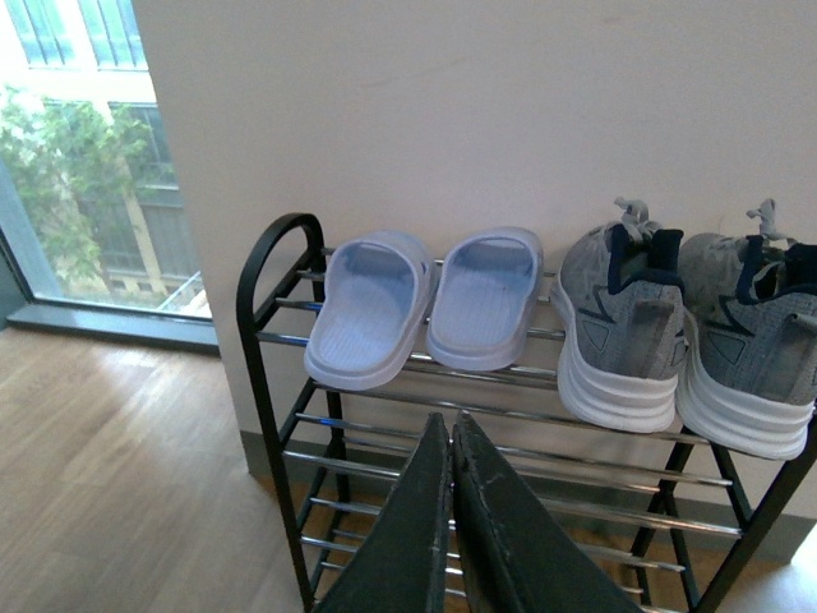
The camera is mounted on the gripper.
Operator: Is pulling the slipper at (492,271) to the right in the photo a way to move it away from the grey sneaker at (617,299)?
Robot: no
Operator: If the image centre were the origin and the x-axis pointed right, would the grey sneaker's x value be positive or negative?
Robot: positive
